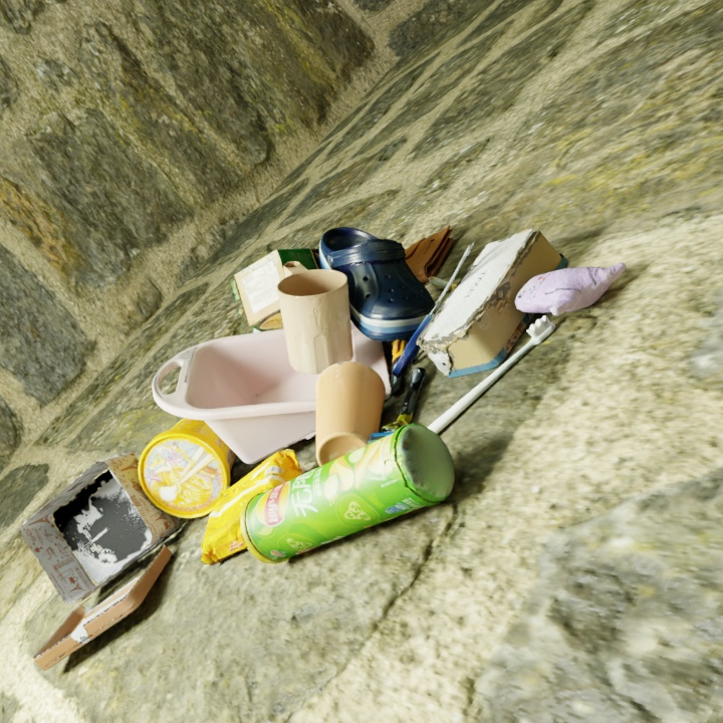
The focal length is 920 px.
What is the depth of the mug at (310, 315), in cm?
112.1
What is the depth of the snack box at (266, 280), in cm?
124.7
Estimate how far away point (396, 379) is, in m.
1.065
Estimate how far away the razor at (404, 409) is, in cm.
95.2
